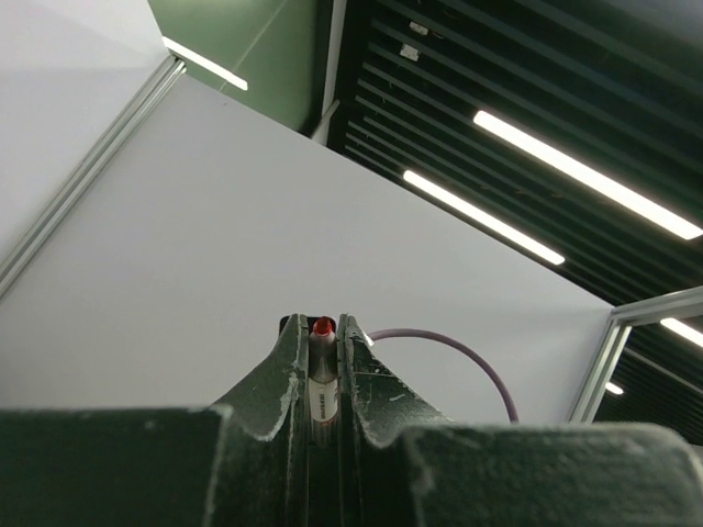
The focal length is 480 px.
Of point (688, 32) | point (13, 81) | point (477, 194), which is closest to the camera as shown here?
point (13, 81)

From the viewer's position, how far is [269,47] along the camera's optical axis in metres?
1.772

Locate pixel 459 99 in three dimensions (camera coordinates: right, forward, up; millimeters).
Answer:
(547, 2443, 836)

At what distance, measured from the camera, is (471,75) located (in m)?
2.163

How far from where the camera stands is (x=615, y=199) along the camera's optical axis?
8.026 ft

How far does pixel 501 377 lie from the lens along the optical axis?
0.885m

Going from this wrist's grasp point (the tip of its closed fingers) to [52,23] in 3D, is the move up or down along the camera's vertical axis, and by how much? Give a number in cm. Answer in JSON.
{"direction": "up", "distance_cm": 37.4}

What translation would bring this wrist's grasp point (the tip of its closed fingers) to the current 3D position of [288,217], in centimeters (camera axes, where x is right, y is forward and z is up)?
(-11.5, 77.0, 10.8)

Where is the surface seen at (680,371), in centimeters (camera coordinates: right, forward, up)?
(249.6, 372.3, -82.3)

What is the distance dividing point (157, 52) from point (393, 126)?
2.134 metres

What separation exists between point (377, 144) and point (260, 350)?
2.511 metres

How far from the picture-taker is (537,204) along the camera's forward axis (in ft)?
9.512

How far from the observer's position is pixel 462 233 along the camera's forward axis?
94.8 cm

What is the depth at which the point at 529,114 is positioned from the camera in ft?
7.501

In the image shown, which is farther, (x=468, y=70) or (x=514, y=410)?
(x=468, y=70)

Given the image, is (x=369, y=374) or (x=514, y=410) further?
(x=514, y=410)

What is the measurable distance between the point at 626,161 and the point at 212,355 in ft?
7.073

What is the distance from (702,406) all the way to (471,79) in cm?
340.7

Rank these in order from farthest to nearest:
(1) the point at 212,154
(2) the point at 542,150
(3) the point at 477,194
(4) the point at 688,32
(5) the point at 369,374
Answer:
(3) the point at 477,194 → (2) the point at 542,150 → (4) the point at 688,32 → (1) the point at 212,154 → (5) the point at 369,374

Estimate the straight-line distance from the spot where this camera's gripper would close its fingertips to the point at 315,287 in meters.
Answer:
0.745

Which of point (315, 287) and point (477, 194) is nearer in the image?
point (315, 287)

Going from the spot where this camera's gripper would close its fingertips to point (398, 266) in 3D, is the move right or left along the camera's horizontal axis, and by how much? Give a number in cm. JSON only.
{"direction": "right", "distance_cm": 9.7}

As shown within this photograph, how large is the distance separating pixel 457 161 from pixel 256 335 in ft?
7.687

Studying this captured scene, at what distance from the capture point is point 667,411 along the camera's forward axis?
4151mm

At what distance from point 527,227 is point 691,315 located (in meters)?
2.453

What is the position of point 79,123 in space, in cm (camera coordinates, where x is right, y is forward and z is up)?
(-49.1, 82.3, 25.3)

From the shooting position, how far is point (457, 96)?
237.4 centimetres
